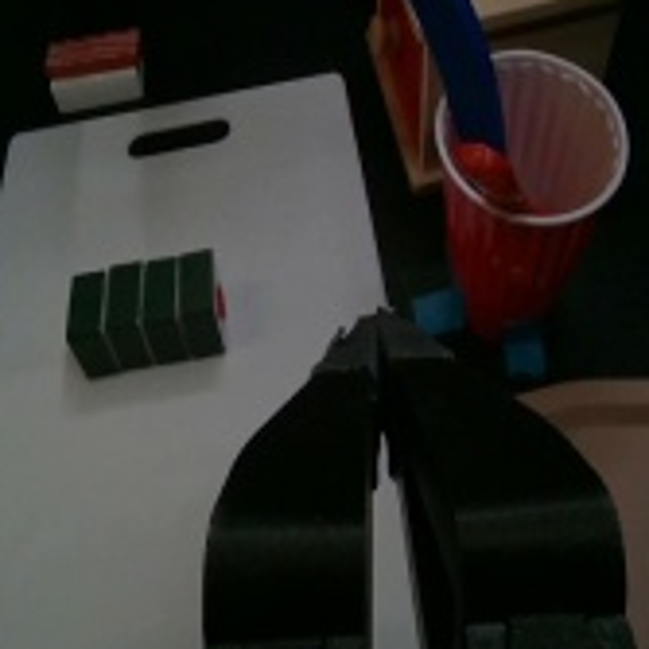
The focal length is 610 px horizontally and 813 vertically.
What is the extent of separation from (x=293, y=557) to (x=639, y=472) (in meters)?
0.314

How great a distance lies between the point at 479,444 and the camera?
0.280 feet

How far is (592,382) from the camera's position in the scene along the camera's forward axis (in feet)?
1.145

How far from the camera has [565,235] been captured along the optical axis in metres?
0.289

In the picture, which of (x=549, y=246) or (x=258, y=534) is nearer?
(x=258, y=534)

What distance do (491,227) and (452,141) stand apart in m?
0.044

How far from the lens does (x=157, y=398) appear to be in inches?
14.59

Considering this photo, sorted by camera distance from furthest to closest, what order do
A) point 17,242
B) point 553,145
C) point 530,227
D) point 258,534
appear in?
point 17,242, point 553,145, point 530,227, point 258,534

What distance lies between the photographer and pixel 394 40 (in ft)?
1.427

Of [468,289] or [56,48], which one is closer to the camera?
[468,289]

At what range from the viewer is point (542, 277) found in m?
0.317

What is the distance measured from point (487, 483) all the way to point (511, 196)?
23.2cm

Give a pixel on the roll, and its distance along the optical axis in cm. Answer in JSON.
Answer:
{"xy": [149, 308], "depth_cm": 35.5}

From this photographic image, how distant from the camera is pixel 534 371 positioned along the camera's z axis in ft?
1.186

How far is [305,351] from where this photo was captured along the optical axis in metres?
0.377

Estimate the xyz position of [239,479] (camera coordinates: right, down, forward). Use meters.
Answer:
(-0.011, 0.015, 0.082)

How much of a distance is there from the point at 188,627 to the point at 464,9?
0.837ft

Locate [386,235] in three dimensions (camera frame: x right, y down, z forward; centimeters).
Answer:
(4.3, -4.6, 41.7)
